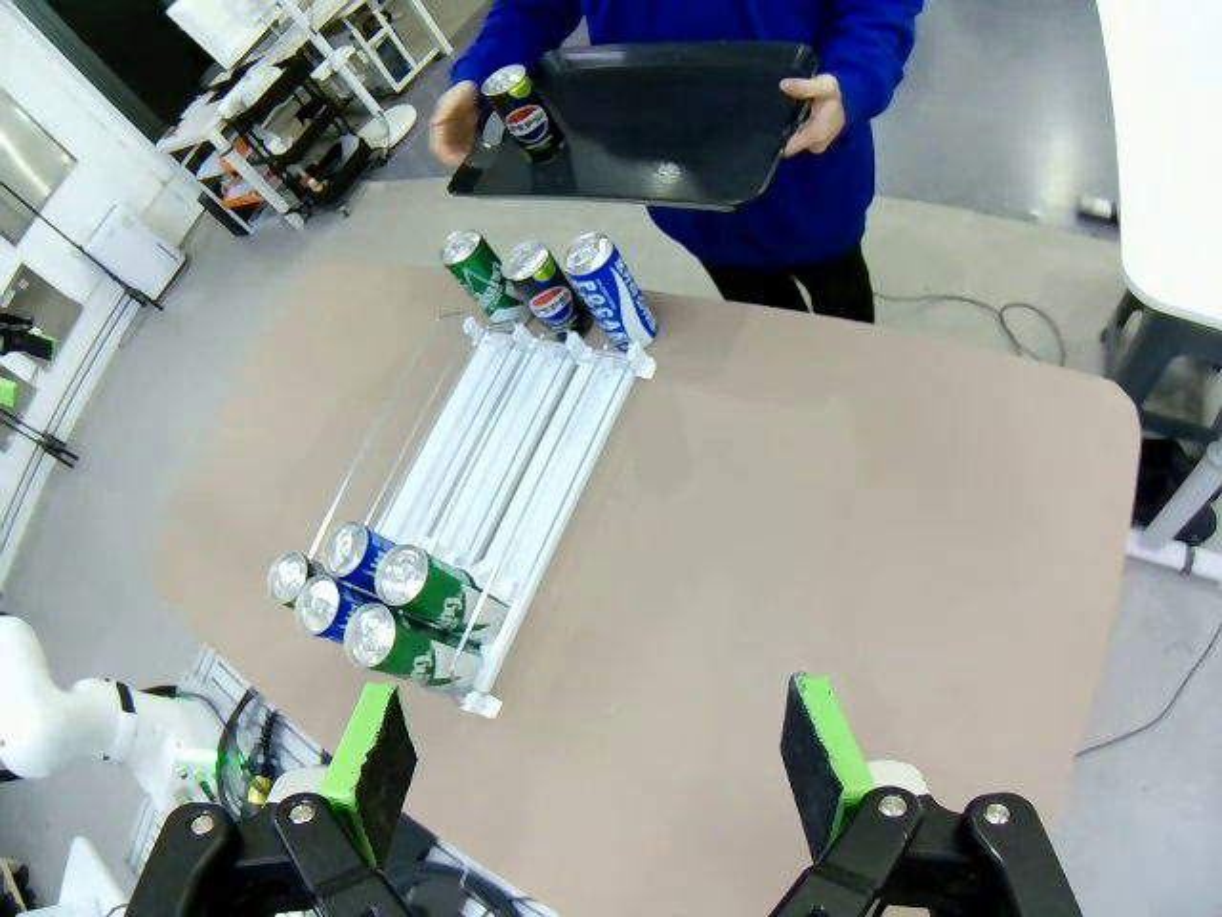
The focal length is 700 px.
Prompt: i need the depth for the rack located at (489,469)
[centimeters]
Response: 71.6

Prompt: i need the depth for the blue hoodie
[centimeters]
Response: 86.9

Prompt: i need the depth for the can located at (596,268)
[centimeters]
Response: 61.2

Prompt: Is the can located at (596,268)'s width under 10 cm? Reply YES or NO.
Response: YES

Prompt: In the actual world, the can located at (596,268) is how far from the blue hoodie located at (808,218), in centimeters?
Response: 40.9

